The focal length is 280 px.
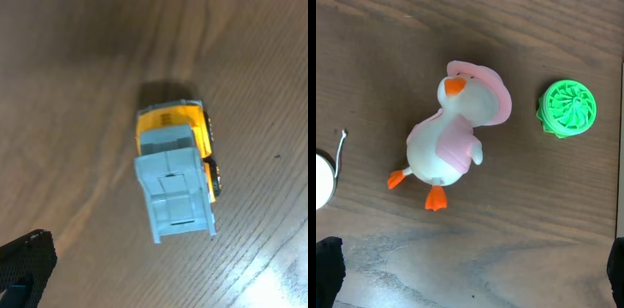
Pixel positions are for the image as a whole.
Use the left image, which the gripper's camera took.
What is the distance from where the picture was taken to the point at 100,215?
0.924 ft

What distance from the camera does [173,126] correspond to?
197 millimetres

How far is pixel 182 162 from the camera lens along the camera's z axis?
18.4 centimetres

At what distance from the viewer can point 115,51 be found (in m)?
0.261

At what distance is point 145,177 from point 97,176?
0.333 feet

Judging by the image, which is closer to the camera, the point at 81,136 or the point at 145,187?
the point at 145,187

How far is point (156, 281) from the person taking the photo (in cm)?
27.7

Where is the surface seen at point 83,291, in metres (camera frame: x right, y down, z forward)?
(-0.072, 0.142, 0.295)

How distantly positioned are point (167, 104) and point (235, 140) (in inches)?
2.81

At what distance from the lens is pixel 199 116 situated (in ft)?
0.712

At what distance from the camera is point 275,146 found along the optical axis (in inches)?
9.40

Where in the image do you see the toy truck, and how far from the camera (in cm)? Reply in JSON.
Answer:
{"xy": [176, 180], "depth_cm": 18.9}

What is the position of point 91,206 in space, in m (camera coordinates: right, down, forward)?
(-0.060, 0.052, 0.283)

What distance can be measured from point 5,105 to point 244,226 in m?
0.261

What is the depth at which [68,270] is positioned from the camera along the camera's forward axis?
296 mm

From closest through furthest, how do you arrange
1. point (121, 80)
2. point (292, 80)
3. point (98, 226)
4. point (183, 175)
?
point (183, 175)
point (292, 80)
point (121, 80)
point (98, 226)

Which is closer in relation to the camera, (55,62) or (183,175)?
(183,175)

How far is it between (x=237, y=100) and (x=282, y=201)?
3.97 inches
